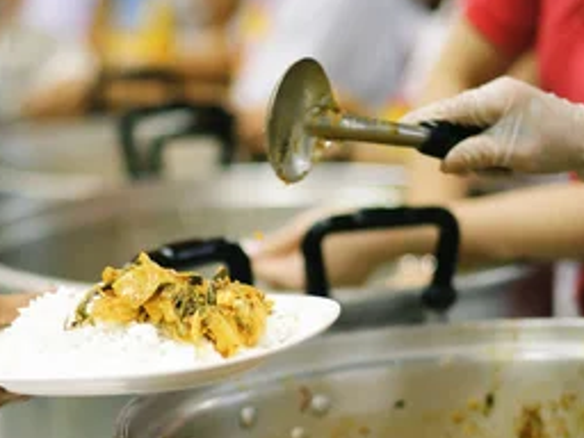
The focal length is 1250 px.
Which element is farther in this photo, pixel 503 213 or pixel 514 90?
pixel 503 213

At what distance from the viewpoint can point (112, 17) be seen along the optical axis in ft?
13.7

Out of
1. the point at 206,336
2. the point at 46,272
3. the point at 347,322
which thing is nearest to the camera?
the point at 206,336

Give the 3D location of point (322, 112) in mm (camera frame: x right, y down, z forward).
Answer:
(27, -95, 1139)

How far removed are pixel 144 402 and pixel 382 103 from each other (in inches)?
83.4

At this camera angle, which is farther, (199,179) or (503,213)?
(199,179)

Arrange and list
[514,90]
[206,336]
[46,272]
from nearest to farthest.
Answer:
[206,336] → [514,90] → [46,272]

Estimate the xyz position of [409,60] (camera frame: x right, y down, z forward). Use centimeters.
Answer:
(28, -38, 310)

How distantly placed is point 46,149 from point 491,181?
105 cm

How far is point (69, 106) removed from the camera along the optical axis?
10.5 feet

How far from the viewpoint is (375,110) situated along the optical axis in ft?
9.59

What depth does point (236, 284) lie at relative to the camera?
1.04 metres

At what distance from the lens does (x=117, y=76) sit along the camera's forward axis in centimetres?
295

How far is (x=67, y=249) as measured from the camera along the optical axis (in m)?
1.88

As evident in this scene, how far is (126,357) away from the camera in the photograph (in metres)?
0.93

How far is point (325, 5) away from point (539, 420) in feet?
5.98

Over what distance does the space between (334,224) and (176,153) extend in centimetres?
137

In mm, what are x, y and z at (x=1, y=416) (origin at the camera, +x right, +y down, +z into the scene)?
(-352, 239, 1477)

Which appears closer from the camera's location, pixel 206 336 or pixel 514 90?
pixel 206 336

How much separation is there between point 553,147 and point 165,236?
3.15ft

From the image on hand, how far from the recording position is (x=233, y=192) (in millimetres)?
2024

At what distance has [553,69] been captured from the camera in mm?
1568

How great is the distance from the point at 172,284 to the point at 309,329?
0.40ft
